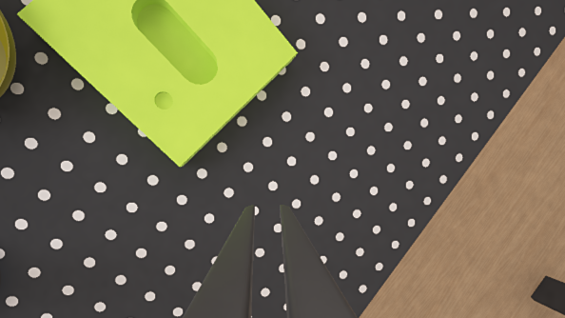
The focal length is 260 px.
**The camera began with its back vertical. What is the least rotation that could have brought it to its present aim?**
about 77°

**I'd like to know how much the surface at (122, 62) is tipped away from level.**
about 0°

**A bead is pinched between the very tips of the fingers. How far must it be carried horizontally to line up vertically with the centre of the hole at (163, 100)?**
about 109 mm

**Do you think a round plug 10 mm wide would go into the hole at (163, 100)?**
yes

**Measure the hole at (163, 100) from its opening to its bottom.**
about 4 mm

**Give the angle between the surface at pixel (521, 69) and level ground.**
about 0°

